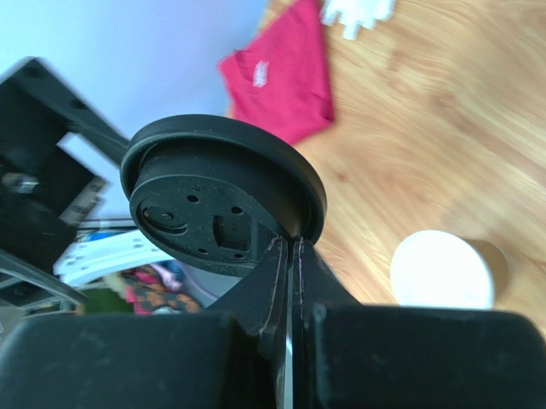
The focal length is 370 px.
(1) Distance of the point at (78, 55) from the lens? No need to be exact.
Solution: 63 centimetres.
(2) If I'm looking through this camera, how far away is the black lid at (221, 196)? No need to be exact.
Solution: 13 centimetres.
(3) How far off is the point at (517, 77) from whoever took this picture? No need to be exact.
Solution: 34 centimetres.
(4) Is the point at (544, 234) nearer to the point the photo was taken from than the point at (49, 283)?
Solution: No.
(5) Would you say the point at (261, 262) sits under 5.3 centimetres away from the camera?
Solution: No.
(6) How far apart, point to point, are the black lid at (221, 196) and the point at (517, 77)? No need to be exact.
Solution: 35 centimetres.
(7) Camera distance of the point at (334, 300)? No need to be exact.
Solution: 8 centimetres.
